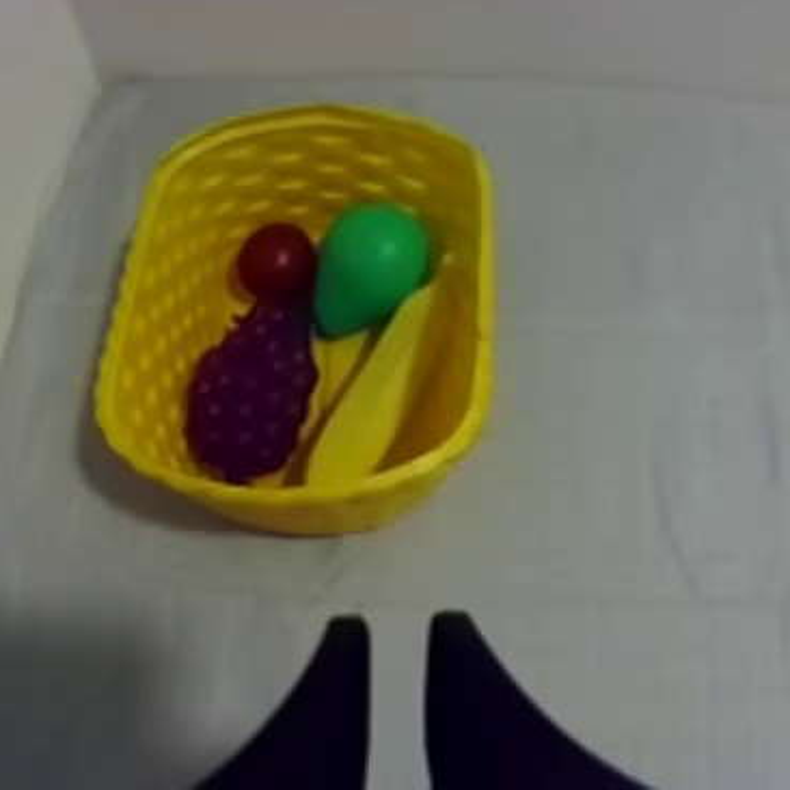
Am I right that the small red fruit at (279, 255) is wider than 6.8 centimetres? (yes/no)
No
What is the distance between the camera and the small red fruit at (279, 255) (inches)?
About 19.1 inches
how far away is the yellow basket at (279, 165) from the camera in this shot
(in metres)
About 0.473 metres
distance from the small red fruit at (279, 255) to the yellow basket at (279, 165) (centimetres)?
About 5.4 centimetres
